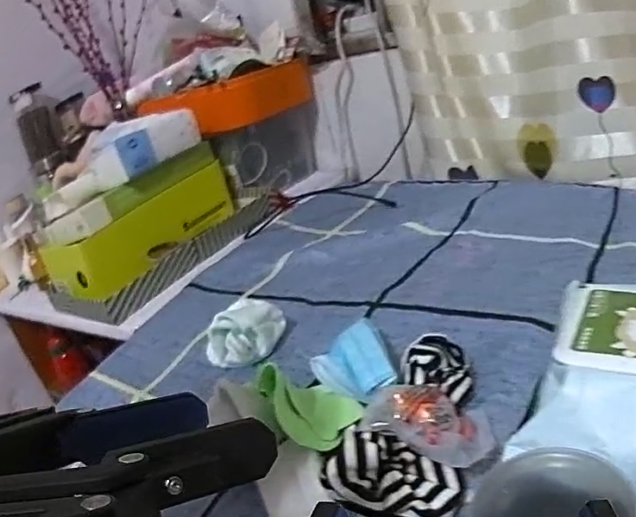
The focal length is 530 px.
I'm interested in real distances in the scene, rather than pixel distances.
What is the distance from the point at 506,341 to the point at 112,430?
284 millimetres

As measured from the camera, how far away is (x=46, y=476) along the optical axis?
0.372 ft

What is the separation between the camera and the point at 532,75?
2.016 ft

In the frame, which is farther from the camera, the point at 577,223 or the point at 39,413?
the point at 577,223

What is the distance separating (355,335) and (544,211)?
0.305 meters

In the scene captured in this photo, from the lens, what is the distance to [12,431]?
0.527ft

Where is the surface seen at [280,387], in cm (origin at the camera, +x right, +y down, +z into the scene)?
(-2.4, 7.7, 32.0)

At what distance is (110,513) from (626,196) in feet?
2.006

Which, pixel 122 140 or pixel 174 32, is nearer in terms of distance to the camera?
pixel 122 140

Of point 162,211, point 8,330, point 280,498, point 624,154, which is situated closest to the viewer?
point 280,498

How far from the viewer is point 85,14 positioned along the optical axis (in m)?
0.993

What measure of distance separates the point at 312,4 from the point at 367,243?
0.520 m

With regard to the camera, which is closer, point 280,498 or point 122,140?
point 280,498

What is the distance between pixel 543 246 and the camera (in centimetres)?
49.0

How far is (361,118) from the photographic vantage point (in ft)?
2.960

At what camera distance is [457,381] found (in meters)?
0.318

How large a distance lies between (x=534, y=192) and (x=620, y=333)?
0.404 meters

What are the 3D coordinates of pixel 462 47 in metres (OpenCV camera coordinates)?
(0.175, -0.294, 0.668)

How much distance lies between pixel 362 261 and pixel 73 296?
1.447 ft

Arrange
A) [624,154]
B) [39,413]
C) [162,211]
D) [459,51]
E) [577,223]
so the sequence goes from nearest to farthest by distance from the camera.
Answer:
[39,413]
[577,223]
[624,154]
[459,51]
[162,211]

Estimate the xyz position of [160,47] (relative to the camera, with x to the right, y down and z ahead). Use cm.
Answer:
(-29.2, -37.6, 86.3)

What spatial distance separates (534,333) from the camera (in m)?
0.364

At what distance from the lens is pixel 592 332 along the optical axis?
24.6cm
